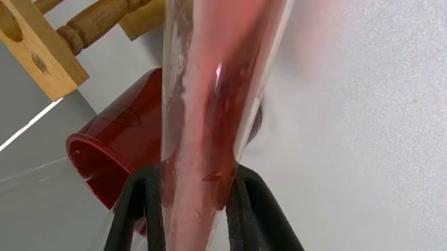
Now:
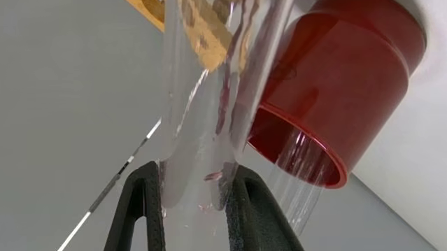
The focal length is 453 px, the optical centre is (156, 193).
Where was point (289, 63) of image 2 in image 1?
[137, 111]
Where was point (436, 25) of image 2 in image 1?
[271, 106]
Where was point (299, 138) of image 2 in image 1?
hidden
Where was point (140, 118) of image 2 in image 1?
out of view
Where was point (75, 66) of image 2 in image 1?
out of view
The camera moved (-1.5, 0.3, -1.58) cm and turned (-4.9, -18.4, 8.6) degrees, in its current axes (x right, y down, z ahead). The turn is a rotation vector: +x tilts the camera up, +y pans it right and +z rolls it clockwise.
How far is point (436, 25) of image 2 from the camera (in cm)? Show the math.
Match in image 1: (271, 106)
Lens distortion: small
With the camera's turn undone = (271, 106) rotated by (4.9, 18.4, -8.6) degrees = (430, 17)
Shift in y = 17 − 25 = -8 px, too small to triangulate
Depth ≈ 23.5 cm
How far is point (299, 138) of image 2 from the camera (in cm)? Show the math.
Match in image 1: hidden, so can't triangulate
Depth ≈ 29.1 cm
